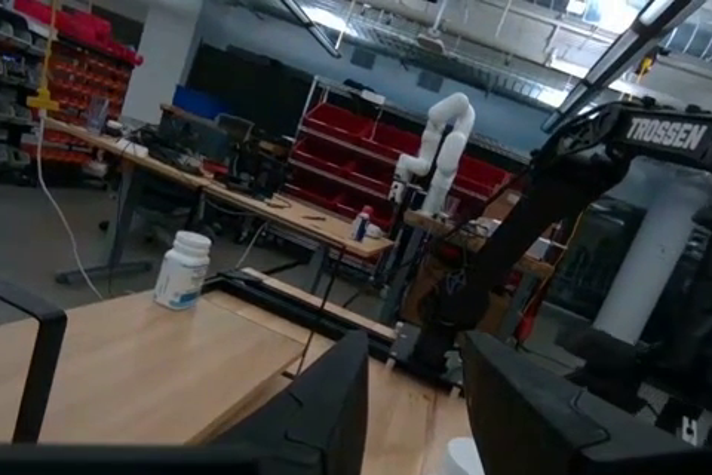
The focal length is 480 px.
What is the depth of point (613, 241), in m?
4.787
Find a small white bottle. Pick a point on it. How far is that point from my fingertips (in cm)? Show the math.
Where the fingertips would meet: at (421, 355), depth ≈ 11.0 cm
Small white bottle: at (184, 266), depth ≈ 54.8 cm
Forward = object depth − fingertip depth = 54.8 − 11.0 = 43.8 cm
Right of the fingertips ≈ -23.0 cm
Down from the fingertips ≈ -2.5 cm
Total distance = √(forward² + right² + down²) = √(43.8² + (-23.0)² + (-2.5)²) = 49.5 cm
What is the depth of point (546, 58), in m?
4.332
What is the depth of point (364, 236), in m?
2.498
